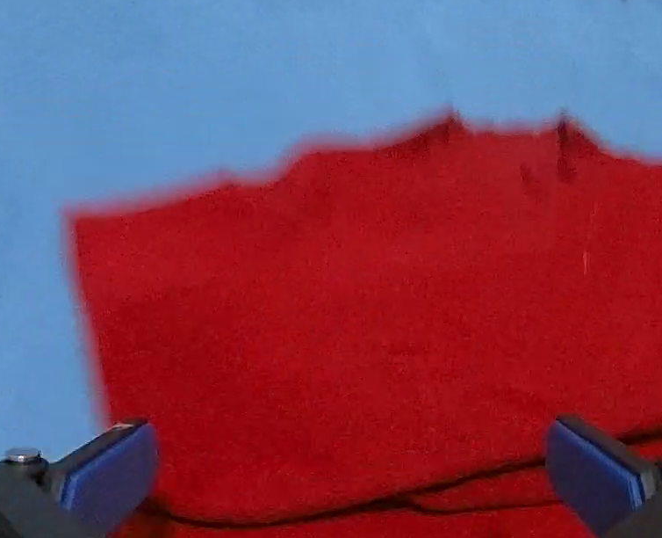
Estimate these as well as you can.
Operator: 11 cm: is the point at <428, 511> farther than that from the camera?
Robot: Yep
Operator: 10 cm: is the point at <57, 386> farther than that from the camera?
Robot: Yep
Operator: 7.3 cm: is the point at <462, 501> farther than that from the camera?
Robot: Yep
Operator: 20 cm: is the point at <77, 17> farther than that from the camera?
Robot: Yep
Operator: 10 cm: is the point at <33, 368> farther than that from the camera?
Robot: Yep
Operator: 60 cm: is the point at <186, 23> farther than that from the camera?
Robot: Nope
